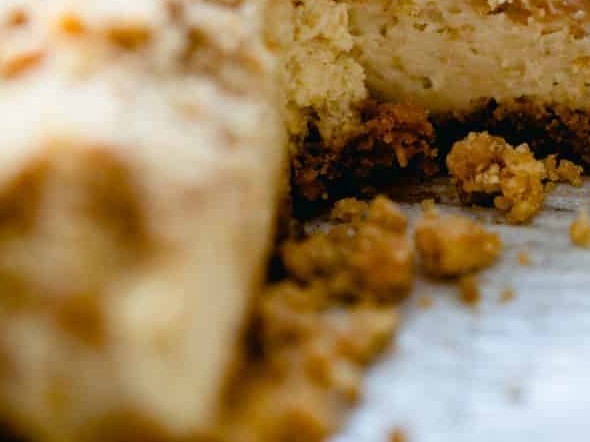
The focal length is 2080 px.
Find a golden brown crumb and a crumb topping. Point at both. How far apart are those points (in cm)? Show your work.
Golden brown crumb: at (357, 252), depth ≈ 26.7 cm
Crumb topping: at (497, 174), depth ≈ 28.3 cm
Gap across the image ≈ 2.1 cm
Depth gap = 28.3 - 26.7 = 1.6 cm
Straight-line distance = sqrt(gap across the image^2 + depth gap^2) = sqrt(2.1^2 + 1.6^2) = 2.6 cm
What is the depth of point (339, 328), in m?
0.26
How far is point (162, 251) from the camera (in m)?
0.23
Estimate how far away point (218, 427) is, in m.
0.24
